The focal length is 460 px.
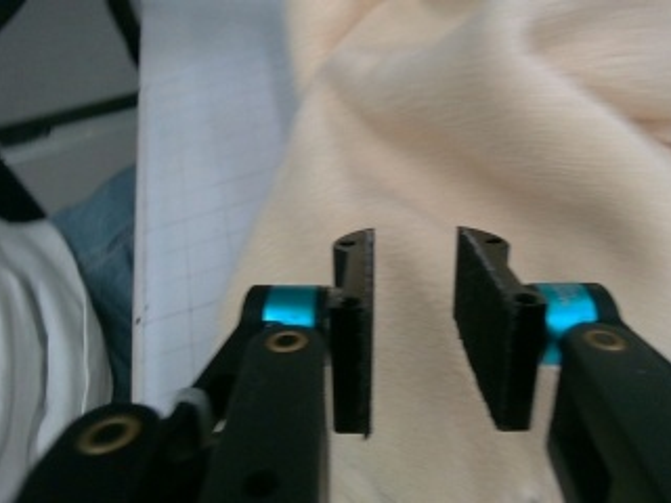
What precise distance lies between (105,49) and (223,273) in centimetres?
150.7

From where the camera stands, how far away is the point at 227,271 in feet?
0.776

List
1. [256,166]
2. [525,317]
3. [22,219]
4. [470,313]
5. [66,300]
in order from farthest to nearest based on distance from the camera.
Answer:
[22,219], [66,300], [256,166], [470,313], [525,317]

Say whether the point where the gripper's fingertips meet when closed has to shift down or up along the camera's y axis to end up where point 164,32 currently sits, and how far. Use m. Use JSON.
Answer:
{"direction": "up", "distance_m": 0.186}

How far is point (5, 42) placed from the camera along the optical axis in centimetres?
155.8

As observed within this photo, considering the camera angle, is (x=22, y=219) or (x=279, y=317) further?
(x=22, y=219)

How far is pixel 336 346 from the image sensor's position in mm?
76

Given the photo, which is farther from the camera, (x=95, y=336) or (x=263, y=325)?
(x=95, y=336)

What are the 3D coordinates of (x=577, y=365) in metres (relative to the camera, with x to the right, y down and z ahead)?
(0.034, 0.016, 0.061)

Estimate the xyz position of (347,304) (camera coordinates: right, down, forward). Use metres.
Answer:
(0.002, 0.009, 0.076)

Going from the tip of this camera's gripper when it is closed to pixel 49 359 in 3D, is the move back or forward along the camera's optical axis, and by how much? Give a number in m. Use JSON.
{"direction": "forward", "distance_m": 0.174}

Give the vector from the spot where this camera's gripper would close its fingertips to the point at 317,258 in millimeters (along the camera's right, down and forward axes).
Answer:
(-24, -3, 83)

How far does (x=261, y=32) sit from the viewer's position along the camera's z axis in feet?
1.174

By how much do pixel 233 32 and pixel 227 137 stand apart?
0.122 metres

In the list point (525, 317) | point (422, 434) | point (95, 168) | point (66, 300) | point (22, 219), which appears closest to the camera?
point (525, 317)

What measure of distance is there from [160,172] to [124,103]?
3.827ft

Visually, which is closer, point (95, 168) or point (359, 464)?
point (359, 464)

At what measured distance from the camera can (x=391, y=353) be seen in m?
0.180

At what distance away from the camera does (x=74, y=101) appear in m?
1.313

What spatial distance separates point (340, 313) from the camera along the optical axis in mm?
75

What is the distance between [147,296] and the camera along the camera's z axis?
0.236 m

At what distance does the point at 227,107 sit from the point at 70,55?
4.769 feet

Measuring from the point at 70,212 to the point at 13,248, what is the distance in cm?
6.7

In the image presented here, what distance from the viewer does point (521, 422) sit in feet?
0.254

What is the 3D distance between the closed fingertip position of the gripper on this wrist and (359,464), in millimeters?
96

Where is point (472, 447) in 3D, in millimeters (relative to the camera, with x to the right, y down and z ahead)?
(51, 73, 165)

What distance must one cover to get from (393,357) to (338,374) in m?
0.107
